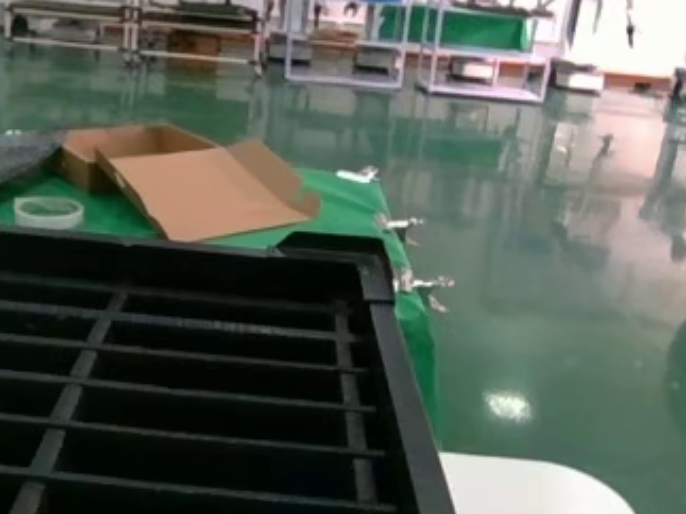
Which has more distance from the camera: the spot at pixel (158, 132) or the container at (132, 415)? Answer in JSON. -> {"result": "spot at pixel (158, 132)"}
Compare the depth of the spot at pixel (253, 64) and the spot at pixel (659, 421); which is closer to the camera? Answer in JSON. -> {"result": "spot at pixel (659, 421)"}
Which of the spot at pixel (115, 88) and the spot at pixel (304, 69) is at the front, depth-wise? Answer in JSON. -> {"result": "spot at pixel (115, 88)"}
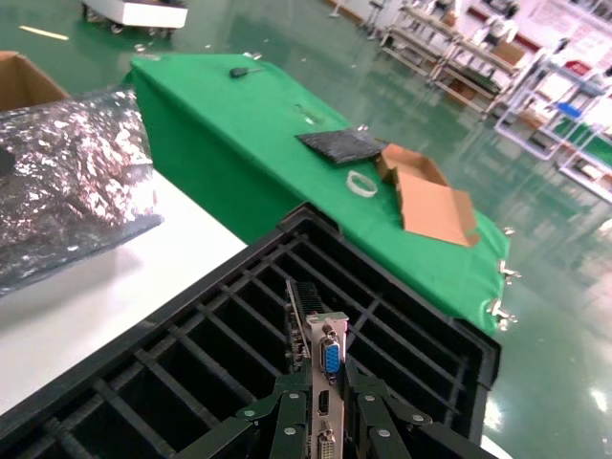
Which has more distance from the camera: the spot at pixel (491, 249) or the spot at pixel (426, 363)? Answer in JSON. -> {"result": "spot at pixel (491, 249)"}
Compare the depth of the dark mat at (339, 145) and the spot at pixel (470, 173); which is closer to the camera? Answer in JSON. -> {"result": "dark mat at (339, 145)"}
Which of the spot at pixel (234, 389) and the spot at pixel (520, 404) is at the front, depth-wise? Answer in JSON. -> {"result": "spot at pixel (234, 389)"}
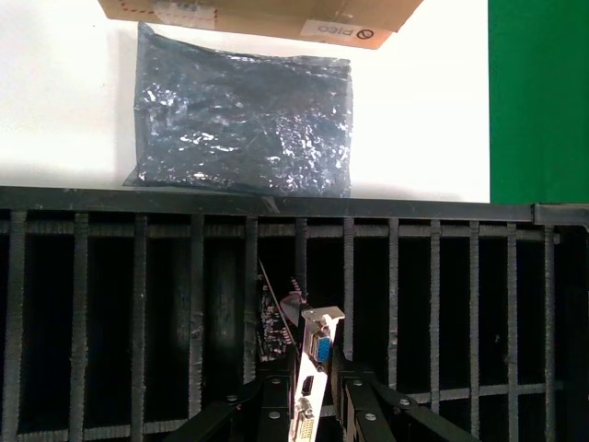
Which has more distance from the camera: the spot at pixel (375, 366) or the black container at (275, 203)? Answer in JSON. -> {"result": "spot at pixel (375, 366)"}
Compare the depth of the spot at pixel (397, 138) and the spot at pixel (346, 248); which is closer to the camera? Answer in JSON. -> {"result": "spot at pixel (346, 248)"}
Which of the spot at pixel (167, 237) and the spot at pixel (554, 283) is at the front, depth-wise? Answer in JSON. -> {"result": "spot at pixel (167, 237)"}
